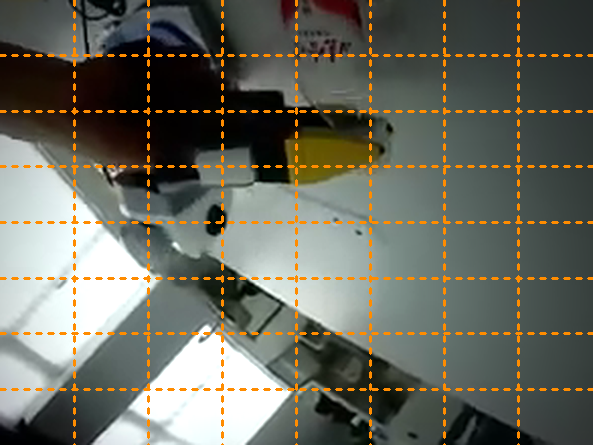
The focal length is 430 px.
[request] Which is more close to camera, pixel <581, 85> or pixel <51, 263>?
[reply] pixel <581, 85>
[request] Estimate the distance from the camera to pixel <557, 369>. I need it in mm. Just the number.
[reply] 438
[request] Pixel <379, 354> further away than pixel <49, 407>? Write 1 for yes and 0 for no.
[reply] 0
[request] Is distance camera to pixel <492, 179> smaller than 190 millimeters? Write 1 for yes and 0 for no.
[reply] 0
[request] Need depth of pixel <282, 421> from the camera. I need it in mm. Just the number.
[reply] 4711
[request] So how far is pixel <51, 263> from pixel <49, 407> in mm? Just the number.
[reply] 1219
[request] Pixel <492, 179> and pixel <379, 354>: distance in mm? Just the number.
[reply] 773
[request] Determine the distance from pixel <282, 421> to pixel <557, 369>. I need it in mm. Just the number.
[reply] 4831
